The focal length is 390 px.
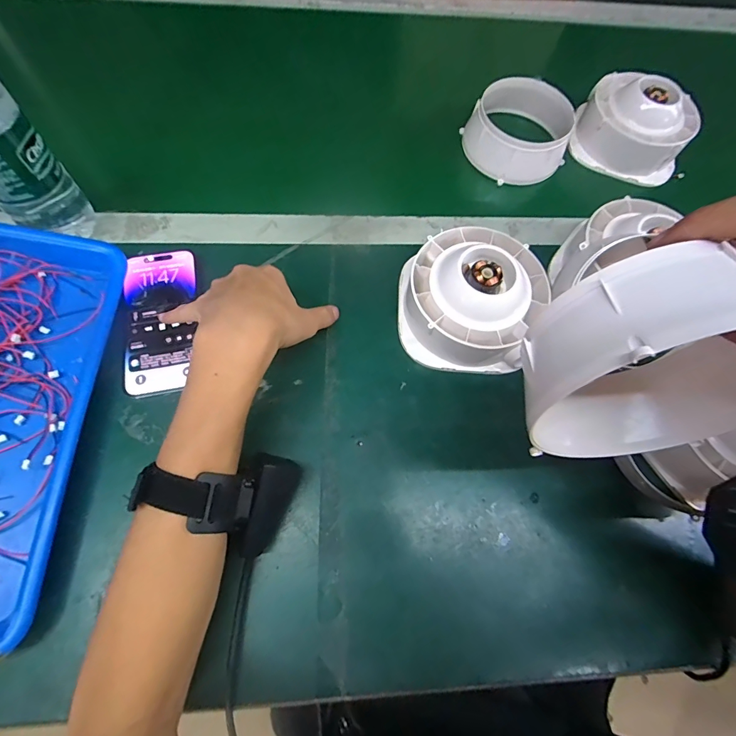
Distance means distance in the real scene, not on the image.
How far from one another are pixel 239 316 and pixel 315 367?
0.117 metres

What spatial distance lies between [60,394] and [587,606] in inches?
18.68

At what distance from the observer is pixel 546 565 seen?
325mm

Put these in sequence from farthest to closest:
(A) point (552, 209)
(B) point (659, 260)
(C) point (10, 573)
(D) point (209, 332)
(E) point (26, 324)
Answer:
(A) point (552, 209) → (E) point (26, 324) → (C) point (10, 573) → (D) point (209, 332) → (B) point (659, 260)

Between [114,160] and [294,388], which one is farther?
[114,160]

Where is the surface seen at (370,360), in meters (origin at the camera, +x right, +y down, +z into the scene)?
(0.002, -0.008, 0.375)

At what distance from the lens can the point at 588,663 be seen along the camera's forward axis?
294 millimetres

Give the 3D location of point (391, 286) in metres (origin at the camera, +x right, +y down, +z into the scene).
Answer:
(0.024, -0.084, 0.404)

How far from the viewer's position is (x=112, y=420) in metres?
0.338

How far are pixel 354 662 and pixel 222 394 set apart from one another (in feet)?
0.723

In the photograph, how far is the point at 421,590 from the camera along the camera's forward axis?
30.9 centimetres

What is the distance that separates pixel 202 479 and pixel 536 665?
11.01 inches

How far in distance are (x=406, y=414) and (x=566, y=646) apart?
0.215 meters

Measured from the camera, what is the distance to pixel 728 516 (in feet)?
0.740

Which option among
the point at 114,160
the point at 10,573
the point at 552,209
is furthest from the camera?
the point at 114,160

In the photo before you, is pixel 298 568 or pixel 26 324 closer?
pixel 298 568

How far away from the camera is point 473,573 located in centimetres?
31.5

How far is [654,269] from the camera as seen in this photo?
6.14 inches

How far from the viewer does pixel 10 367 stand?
0.327m

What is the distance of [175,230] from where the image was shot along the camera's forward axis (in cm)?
41.3

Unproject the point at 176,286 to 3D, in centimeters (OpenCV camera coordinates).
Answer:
(-18.5, -7.9, 37.6)

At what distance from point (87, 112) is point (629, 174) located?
96.0cm

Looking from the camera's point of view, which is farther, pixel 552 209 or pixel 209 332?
pixel 552 209
